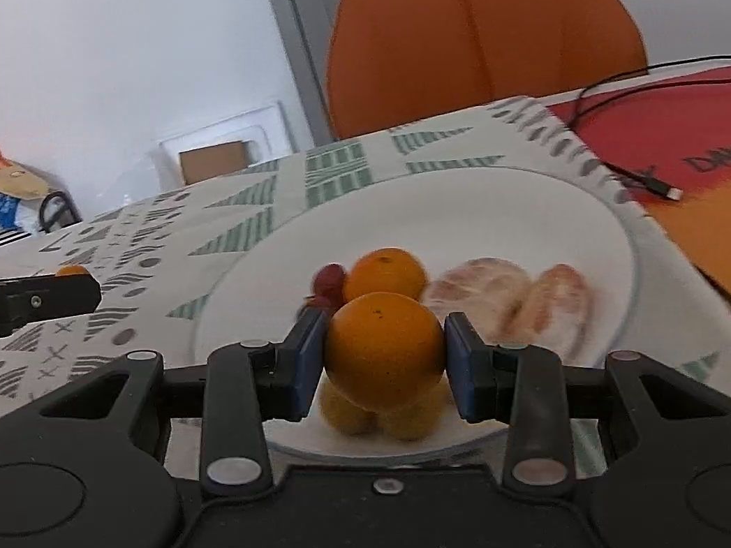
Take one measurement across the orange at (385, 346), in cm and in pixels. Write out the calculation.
Physical size: about 2.9 cm
Edges: (385, 292), (385, 411)
Apparent size = 411 - 292 = 119 px
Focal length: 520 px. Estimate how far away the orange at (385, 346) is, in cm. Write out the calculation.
Distance from the camera = focal length * physical size / apparent size = 520 * 2.9 / 119 = 12.7 cm
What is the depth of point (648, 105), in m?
0.450
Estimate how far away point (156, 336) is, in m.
0.302
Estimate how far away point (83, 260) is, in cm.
45.0
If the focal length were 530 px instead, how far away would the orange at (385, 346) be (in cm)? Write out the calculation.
Distance from the camera = focal length * physical size / apparent size = 530 * 2.9 / 119 = 12.9 cm
